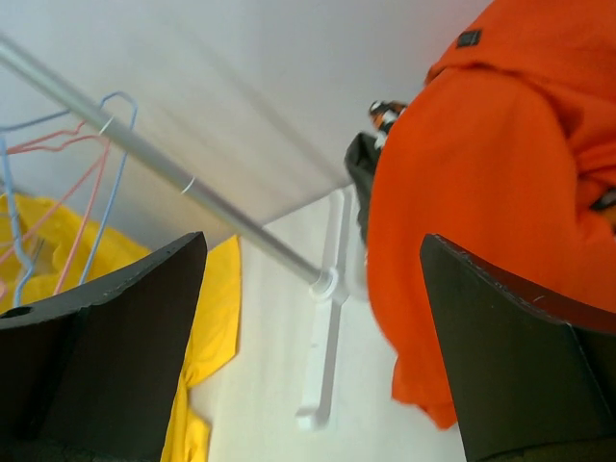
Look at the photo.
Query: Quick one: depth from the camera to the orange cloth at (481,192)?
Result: 10.7 in
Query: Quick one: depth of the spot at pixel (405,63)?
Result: 18.8 in
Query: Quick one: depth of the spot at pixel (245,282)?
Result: 29.8 in
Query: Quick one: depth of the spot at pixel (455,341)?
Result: 4.6 in
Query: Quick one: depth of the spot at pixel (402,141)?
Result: 11.3 in
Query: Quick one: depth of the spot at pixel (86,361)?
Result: 2.9 in
